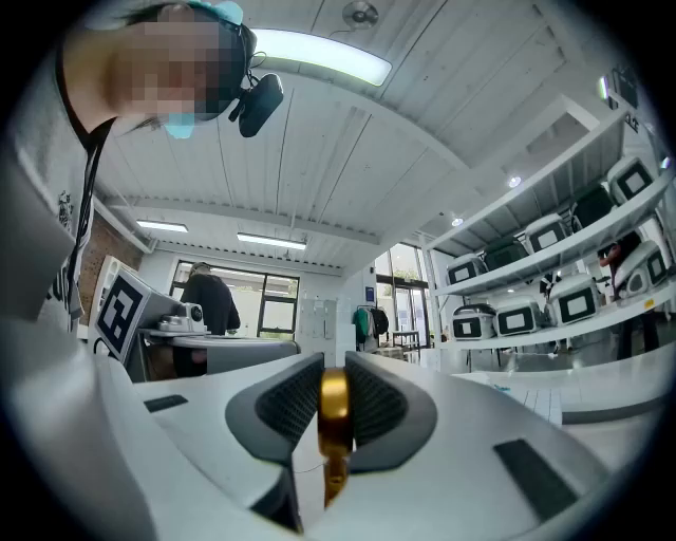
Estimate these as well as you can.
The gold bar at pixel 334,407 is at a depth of 0.08 metres.
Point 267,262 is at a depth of 3.54 metres.
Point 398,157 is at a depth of 1.44 metres.
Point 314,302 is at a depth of 3.48 metres.
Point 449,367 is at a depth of 2.58 metres.
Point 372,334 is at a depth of 3.42 metres.
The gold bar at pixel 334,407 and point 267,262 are 3.84 metres apart.
